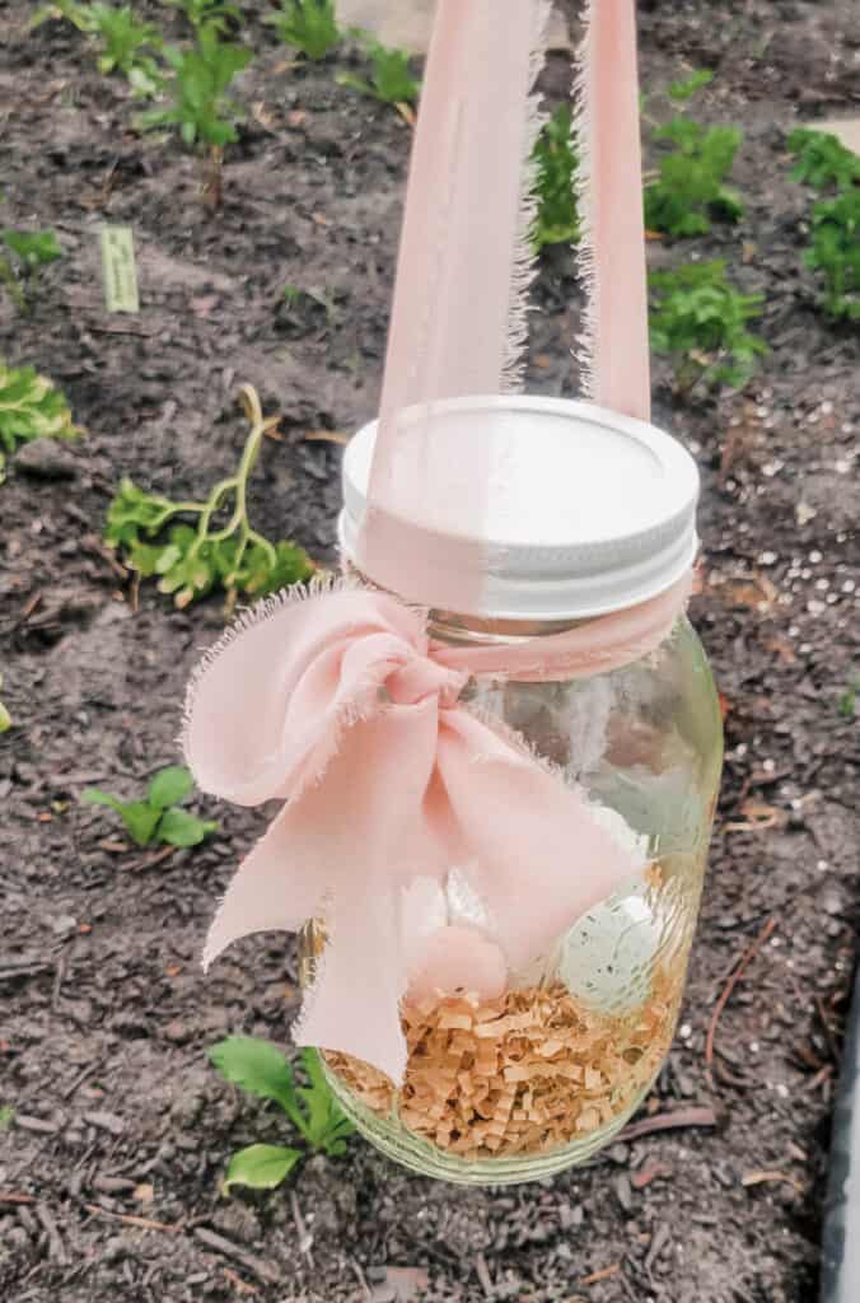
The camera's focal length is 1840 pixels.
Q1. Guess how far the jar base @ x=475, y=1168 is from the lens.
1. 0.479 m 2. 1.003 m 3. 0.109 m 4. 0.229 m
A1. 1

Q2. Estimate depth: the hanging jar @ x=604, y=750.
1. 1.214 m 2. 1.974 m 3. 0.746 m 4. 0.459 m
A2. 4

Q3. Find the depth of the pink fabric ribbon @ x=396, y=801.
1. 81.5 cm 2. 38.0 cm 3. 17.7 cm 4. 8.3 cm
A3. 2

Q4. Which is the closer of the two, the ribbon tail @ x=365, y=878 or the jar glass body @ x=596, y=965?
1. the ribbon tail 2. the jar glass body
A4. 1

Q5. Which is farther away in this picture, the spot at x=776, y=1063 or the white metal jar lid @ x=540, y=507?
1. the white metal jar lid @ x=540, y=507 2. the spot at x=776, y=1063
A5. 2

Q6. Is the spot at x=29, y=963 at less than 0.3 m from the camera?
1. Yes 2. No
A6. 2

